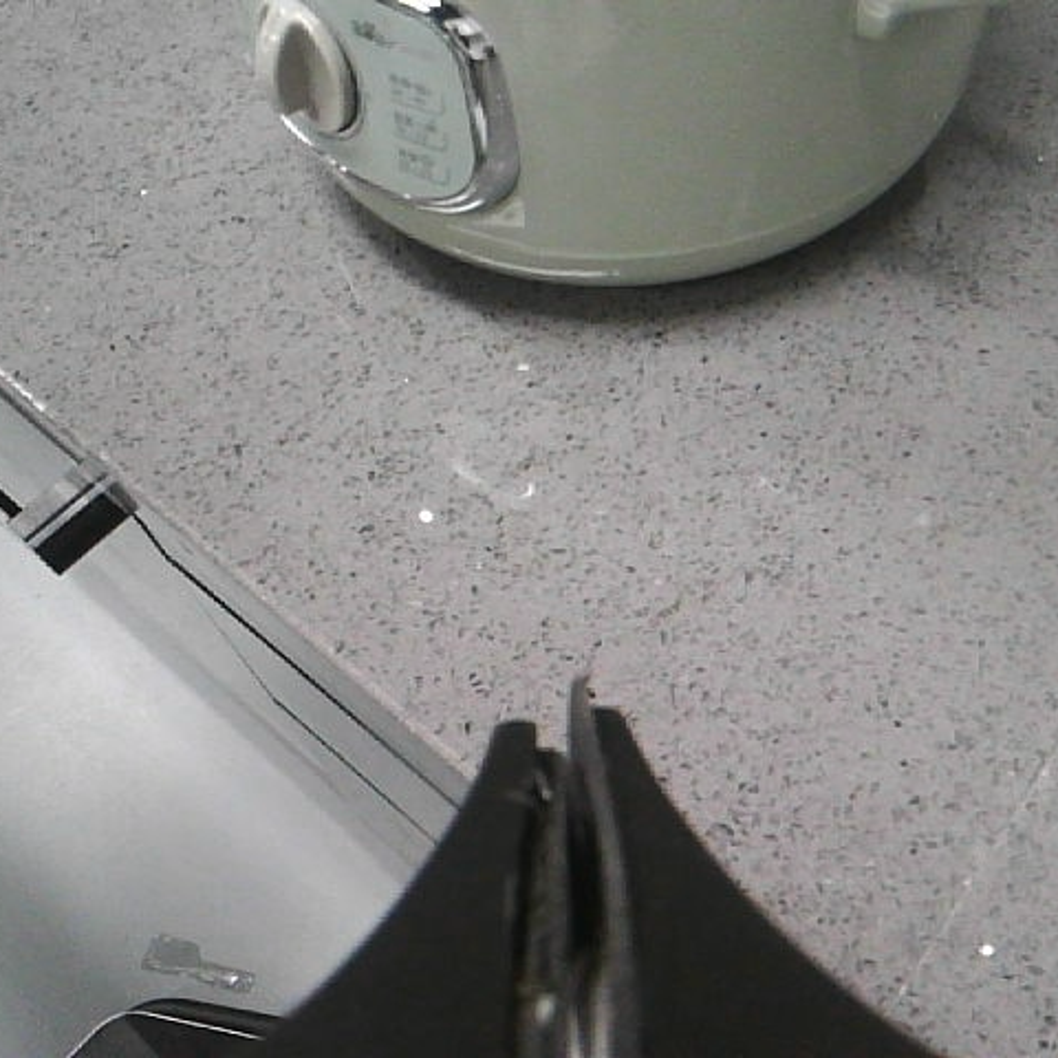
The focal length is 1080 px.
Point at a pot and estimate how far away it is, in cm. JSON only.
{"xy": [684, 135], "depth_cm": 29.5}
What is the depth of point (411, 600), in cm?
31.4
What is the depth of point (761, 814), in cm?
27.7
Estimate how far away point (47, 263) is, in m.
0.391
